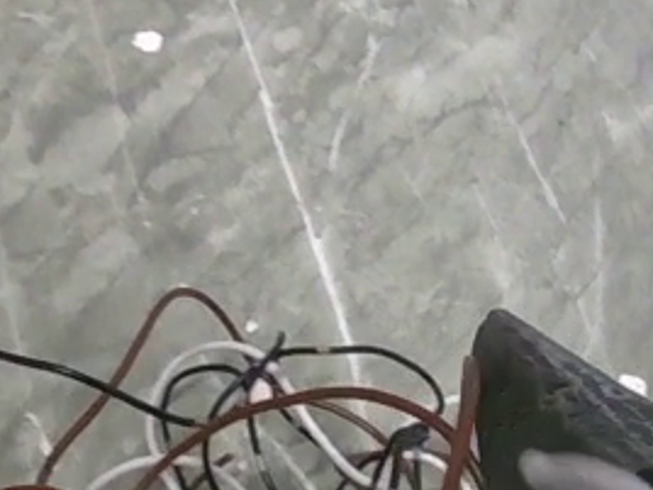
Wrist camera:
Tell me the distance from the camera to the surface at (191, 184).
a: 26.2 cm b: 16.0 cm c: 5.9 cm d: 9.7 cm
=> a
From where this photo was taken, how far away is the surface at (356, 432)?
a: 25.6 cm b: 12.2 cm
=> a
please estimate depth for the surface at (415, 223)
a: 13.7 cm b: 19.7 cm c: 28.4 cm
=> c
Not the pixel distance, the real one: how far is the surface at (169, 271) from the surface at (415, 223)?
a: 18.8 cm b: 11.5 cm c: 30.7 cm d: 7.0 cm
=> d
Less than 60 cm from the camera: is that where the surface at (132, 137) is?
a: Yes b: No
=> a
